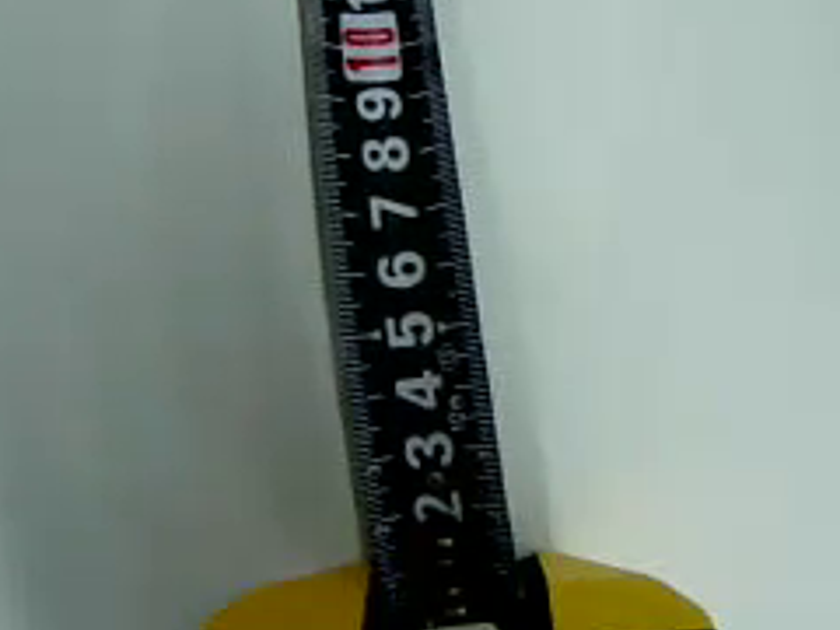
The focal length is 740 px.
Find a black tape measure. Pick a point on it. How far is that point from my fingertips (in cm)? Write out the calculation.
Where the fingertips would meet: pixel (484, 551), depth ~ 12.5 cm
Black tape measure: pixel (386, 169), depth ~ 12.3 cm
Forward = object depth - fingertip depth = 12.3 - 12.5 = -0.2 cm
Right of the fingertips ~ -1.7 cm
Down from the fingertips ~ -6.9 cm
Straight-line distance = sqrt(forward**2 + right**2 + down**2) = sqrt((-0.2)**2 + (-1.7)**2 + (-6.9)**2) = 7.1 cm
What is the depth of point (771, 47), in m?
0.139
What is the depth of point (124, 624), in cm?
12.6
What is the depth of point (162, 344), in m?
0.135
